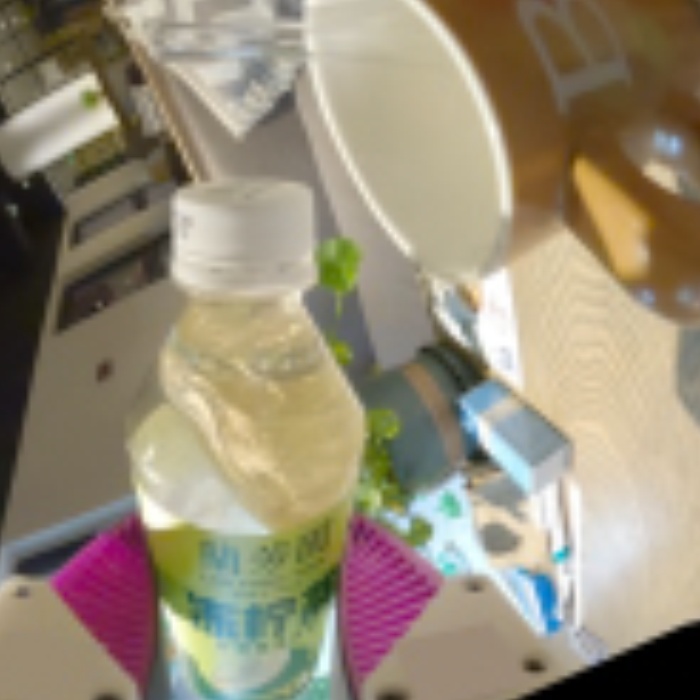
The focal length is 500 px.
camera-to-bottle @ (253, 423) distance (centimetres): 9.3
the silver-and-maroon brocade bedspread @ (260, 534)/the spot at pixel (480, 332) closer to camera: not in frame
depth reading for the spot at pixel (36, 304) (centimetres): 366.9
